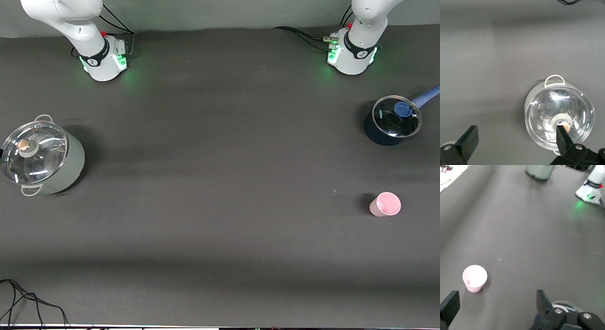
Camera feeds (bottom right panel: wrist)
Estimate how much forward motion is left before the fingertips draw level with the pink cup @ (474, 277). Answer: About 0.310 meters, forward only.
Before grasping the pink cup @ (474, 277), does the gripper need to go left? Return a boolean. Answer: True
